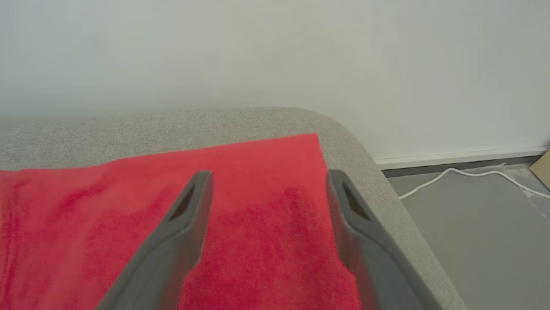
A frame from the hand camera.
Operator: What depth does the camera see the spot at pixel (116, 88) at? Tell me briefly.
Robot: Relative to the camera, the spot at pixel (116, 88) sits at a depth of 40.8 cm.
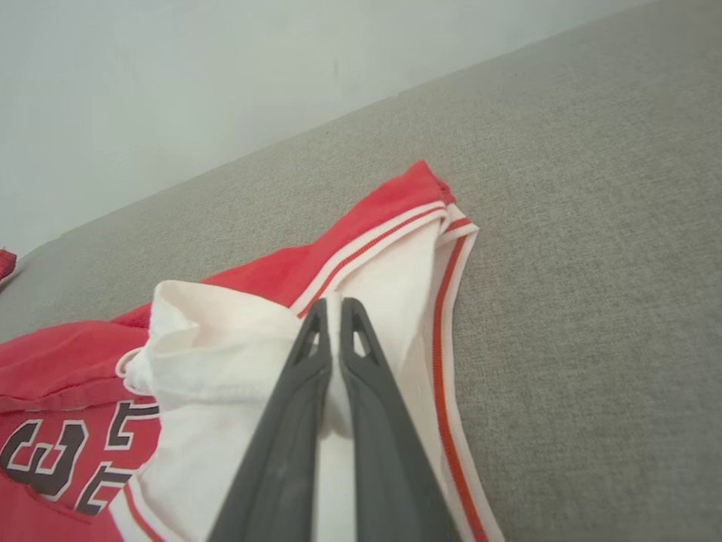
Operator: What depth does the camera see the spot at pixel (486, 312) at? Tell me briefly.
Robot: Relative to the camera, the spot at pixel (486, 312) sits at a depth of 14.7 cm.
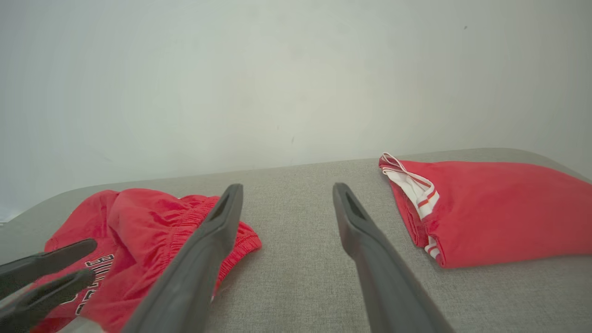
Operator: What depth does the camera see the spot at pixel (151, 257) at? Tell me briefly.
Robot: Relative to the camera, the spot at pixel (151, 257) sits at a depth of 15.1 cm.
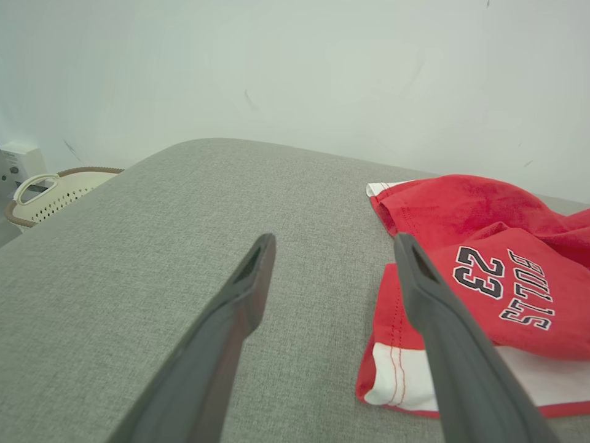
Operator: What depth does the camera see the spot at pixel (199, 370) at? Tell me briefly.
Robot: Relative to the camera, the spot at pixel (199, 370) sits at a depth of 6.5 cm.
